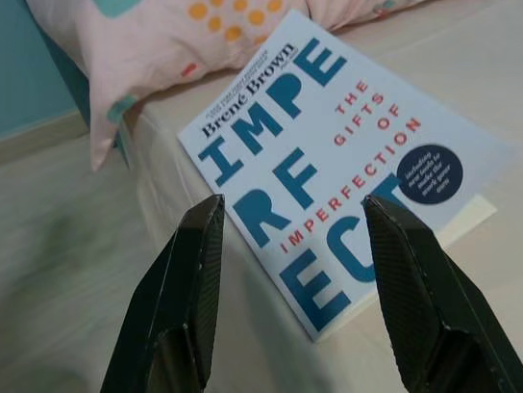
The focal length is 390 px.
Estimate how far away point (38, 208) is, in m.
0.797
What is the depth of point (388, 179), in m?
0.230
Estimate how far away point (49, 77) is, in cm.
77.1
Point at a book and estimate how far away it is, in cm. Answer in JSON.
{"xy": [336, 162], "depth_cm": 25.4}
